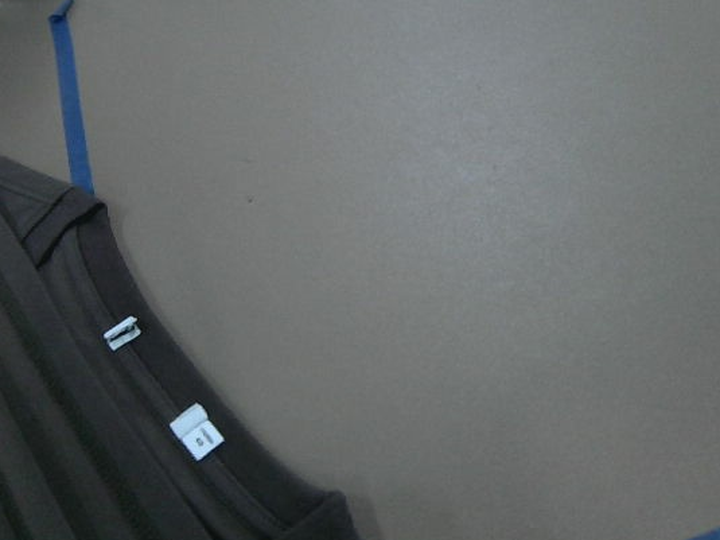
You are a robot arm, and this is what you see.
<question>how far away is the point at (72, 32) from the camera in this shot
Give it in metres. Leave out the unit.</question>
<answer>0.340</answer>
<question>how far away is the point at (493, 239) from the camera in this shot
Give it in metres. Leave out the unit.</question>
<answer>0.256</answer>
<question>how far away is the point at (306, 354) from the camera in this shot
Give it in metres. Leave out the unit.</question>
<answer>0.246</answer>
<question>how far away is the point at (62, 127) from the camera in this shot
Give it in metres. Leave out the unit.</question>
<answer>0.313</answer>
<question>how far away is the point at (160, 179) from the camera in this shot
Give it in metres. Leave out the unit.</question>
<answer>0.291</answer>
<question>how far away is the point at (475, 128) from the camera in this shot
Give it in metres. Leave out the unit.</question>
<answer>0.280</answer>
